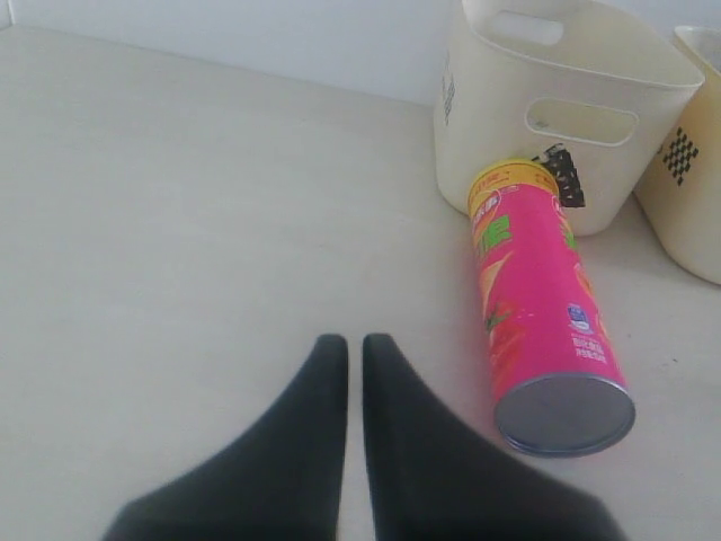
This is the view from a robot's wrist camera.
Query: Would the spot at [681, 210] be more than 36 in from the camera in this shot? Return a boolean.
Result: false
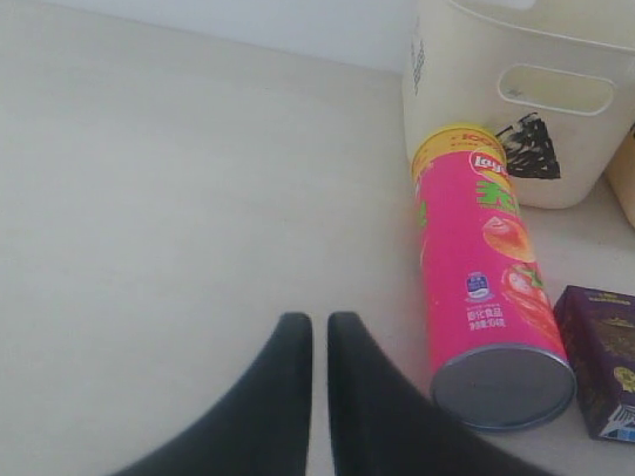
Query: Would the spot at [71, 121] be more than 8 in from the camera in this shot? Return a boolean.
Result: true
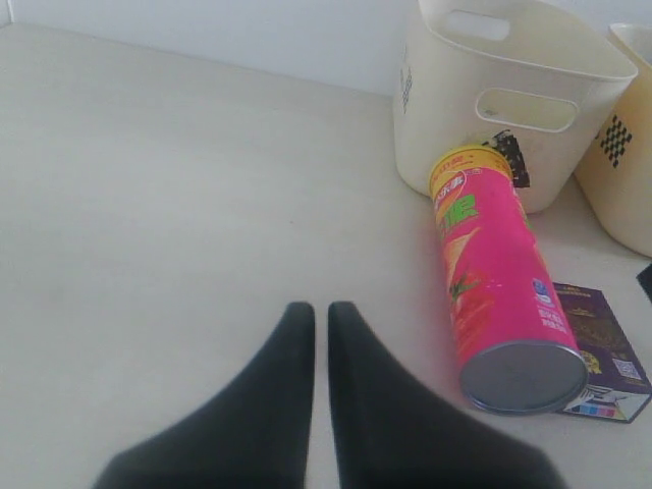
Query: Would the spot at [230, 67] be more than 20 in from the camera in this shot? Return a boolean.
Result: true
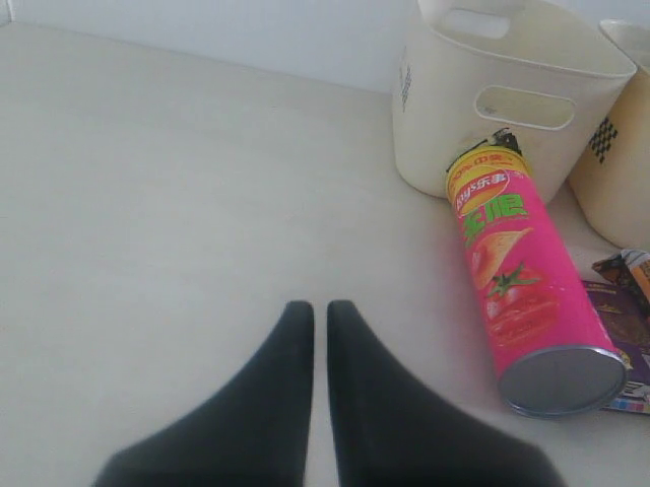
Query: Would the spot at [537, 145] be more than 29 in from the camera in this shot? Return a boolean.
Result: false
